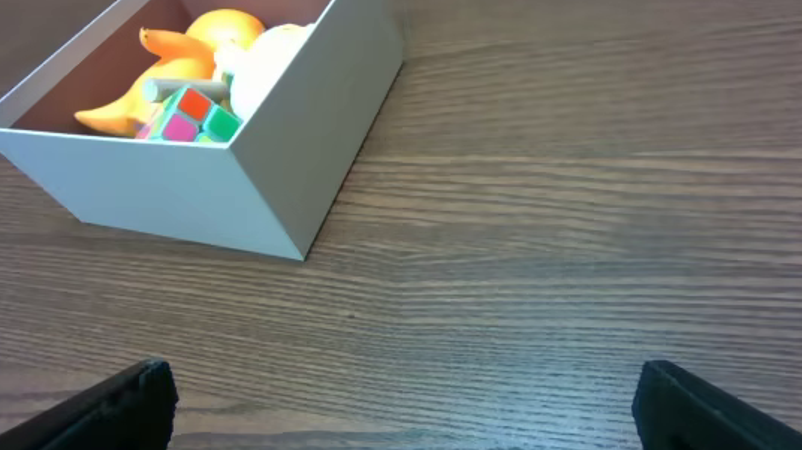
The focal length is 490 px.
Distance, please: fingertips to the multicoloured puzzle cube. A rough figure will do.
~229 millimeters.
